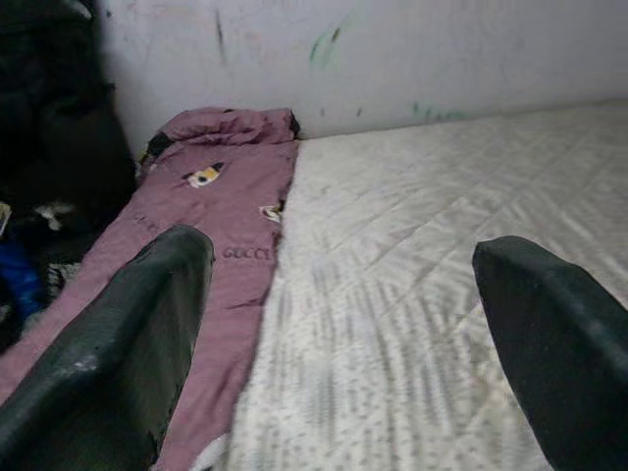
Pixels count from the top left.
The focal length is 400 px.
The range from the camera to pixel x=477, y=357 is 0.54 m.
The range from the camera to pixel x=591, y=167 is 0.94 m.
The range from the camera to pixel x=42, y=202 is 1.09 m.
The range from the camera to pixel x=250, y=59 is 1.24 m.
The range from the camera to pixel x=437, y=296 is 0.65 m.
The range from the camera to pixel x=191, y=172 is 1.15 m.
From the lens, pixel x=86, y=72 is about 1.03 m away.
